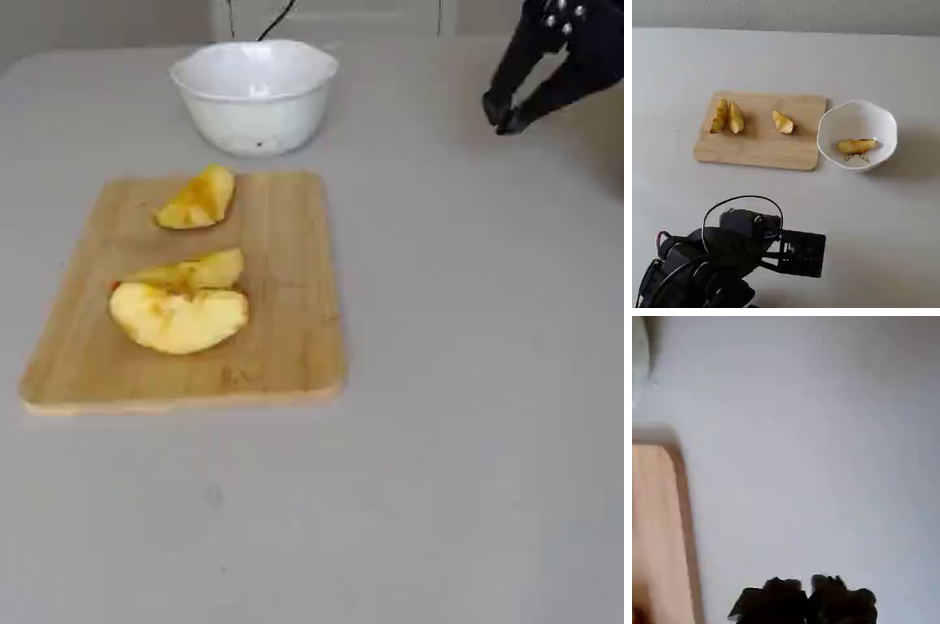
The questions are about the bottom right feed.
Say which is more distant from the camera: the board at x=648, y=519 or the spot at x=901, y=596.
=> the board at x=648, y=519
Say which is more distant from the camera: the spot at x=738, y=586 or the spot at x=867, y=427.
=> the spot at x=738, y=586
Say which is more distant from the camera: the spot at x=651, y=452 or the spot at x=863, y=393.
=> the spot at x=651, y=452
Say which is more distant from the camera: the spot at x=777, y=513 or the spot at x=878, y=524.
=> the spot at x=777, y=513
Can you measure the spot at x=863, y=393 to the board at x=648, y=519?
=> approx. 6.6in
